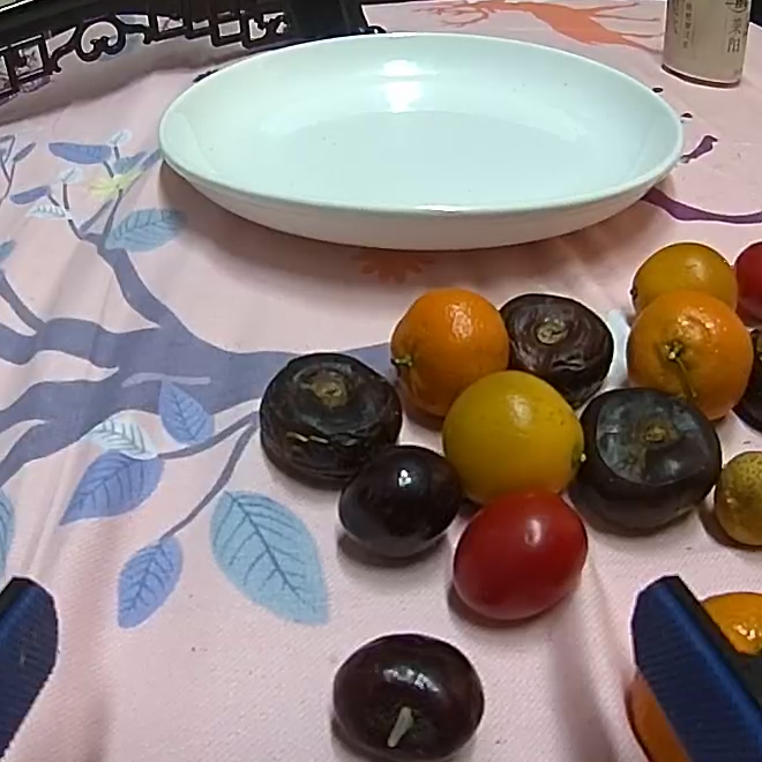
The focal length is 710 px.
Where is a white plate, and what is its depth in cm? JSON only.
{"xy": [389, 139], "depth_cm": 36.0}
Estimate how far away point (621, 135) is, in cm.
33.5
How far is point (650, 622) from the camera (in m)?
0.10
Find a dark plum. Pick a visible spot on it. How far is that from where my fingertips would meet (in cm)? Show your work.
Where the fingertips would meet: pixel (340, 564), depth ≈ 13.1 cm
Dark plum: pixel (402, 499), depth ≈ 16.6 cm
Forward = object depth - fingertip depth = 16.6 - 13.1 = 3.5 cm
Right of the fingertips ≈ 1.5 cm
Down from the fingertips ≈ -0.6 cm
Straight-line distance = √(forward² + right² + down²) = √(3.5² + 1.5² + (-0.6)²) = 3.9 cm
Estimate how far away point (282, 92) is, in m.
0.39
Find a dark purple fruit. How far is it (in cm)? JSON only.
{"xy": [409, 696], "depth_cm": 12.8}
